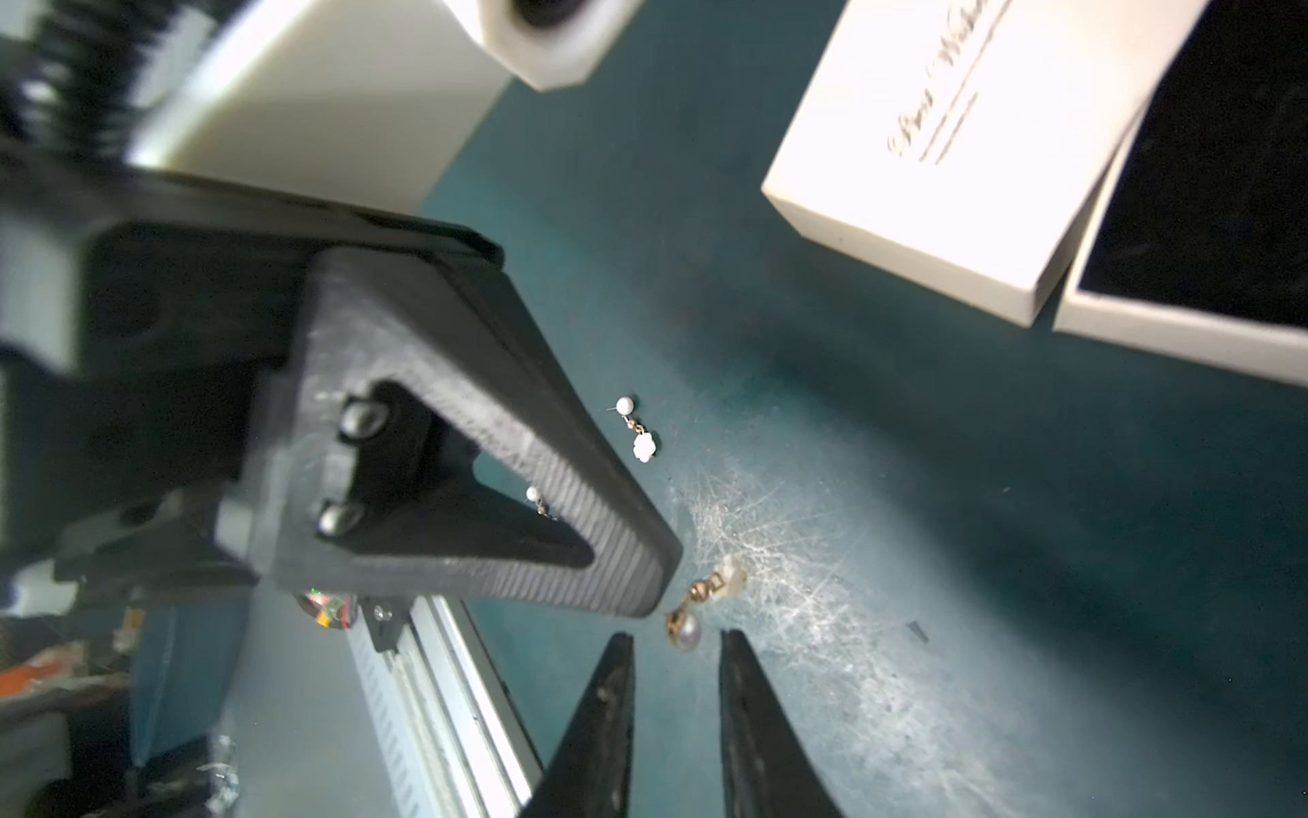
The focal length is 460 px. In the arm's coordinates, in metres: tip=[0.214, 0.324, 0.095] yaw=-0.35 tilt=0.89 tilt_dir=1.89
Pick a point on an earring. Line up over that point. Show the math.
Earring: at (642, 447)
Going straight down, the gripper lands at: (810, 596)
Error right in the image ≈ -0.073 m
Error up in the image ≈ 0.051 m
Image right, in the arm's axes = (cos(yaw), sin(yaw)) = (cos(-0.35), sin(-0.35)) = (0.939, -0.343)
Image up, in the arm's axes = (-sin(yaw), cos(yaw)) = (0.343, 0.939)
Move = error right × image right + error up × image up = -0.073 × (0.939, -0.343) + 0.051 × (0.343, 0.939) = (-0.051, 0.073) m
Goal = tip + move = (0.214, 0.324) + (-0.051, 0.073) = (0.163, 0.397) m
Distance to move = √((-0.051)² + 0.073²) = 0.089 m
Lined up before the move (within 0.02 m)? 0.089 ≥ 0.02, so no
